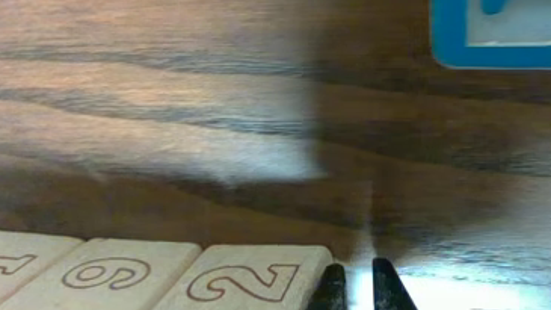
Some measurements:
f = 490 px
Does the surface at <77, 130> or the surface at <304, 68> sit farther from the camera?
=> The surface at <77, 130>
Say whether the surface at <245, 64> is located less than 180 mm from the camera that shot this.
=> Yes
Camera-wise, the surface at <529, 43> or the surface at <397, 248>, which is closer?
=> The surface at <529, 43>
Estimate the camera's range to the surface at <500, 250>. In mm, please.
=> Approx. 94 mm
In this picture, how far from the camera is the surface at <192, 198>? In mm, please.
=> Approx. 112 mm
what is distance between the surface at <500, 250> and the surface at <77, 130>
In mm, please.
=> Approx. 94 mm
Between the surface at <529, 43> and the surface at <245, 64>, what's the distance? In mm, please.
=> Approx. 57 mm
